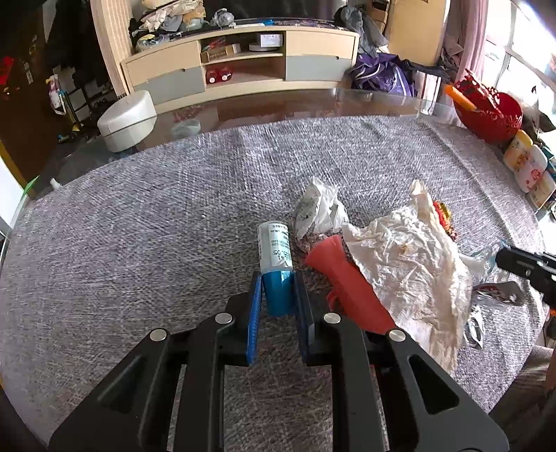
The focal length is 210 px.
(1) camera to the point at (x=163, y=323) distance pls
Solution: ~4.8 inches
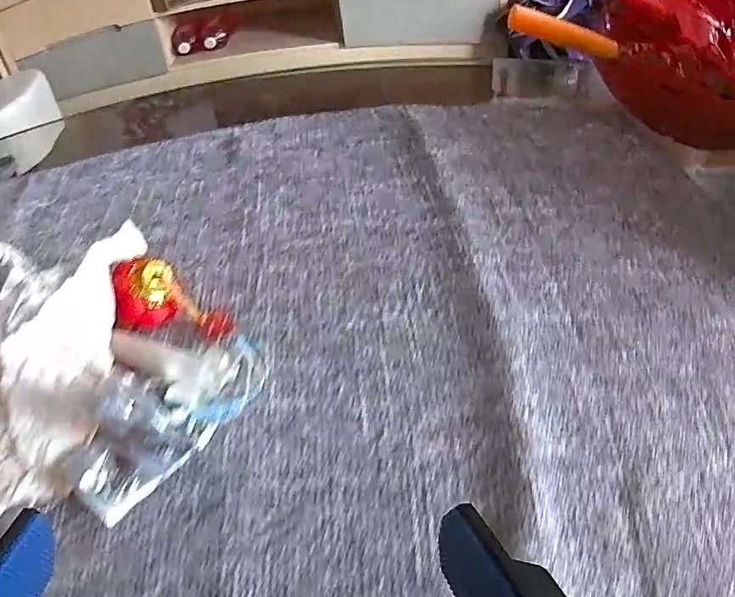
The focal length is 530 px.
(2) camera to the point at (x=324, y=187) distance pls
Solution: ~12.8 inches
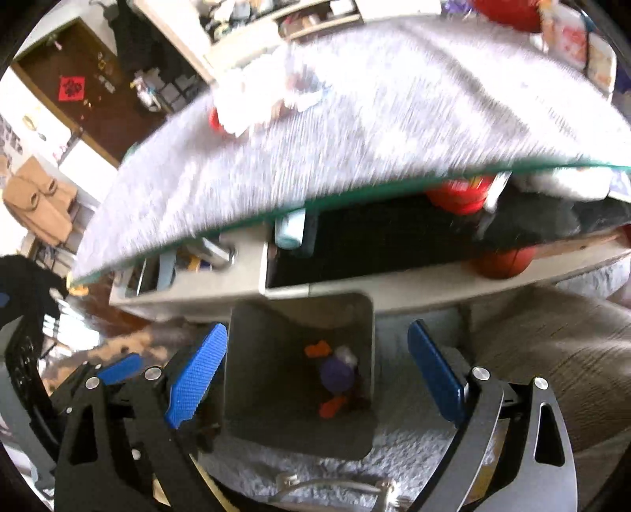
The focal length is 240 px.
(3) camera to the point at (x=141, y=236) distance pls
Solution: ~8.4 inches
